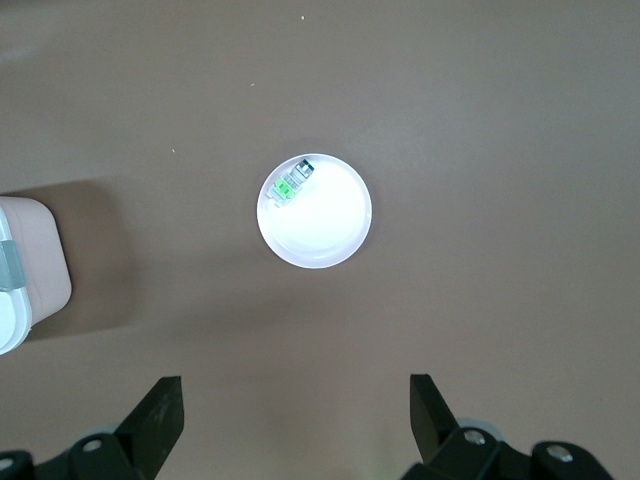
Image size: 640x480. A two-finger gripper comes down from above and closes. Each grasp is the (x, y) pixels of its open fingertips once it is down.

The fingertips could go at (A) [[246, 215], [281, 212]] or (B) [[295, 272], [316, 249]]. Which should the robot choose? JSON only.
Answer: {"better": "A", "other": "slips"}

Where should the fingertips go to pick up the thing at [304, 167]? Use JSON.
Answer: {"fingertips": [[262, 176], [299, 201]]}

